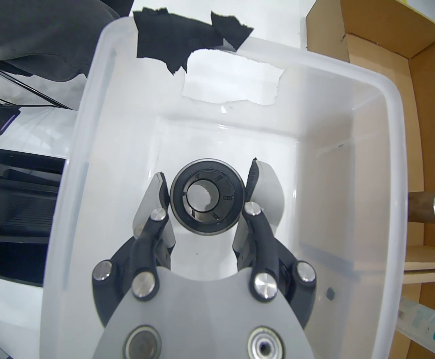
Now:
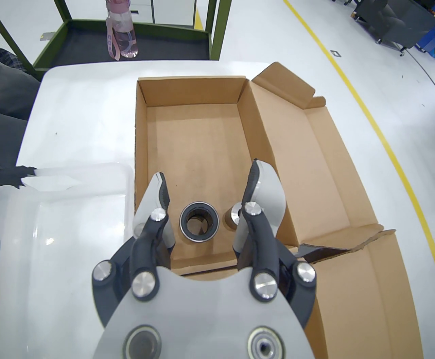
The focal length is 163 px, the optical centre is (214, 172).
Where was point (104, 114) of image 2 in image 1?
[249, 13]
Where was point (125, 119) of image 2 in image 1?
[278, 29]
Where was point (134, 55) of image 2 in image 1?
out of view
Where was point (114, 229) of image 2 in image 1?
hidden
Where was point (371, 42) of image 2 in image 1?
out of view
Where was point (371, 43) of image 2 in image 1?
out of view
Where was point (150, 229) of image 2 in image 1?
on the gripper
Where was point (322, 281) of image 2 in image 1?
out of view
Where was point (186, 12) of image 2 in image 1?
out of view
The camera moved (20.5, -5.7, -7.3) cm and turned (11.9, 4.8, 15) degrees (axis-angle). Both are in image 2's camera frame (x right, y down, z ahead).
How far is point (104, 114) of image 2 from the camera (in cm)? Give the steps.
Match in image 1: (249, 13)
Lens distortion: too large to triangulate
Depth ≈ 33.2 cm
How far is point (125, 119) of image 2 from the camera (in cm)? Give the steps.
Match in image 1: (278, 29)
Lens distortion: too large to triangulate
Depth ≈ 33.3 cm
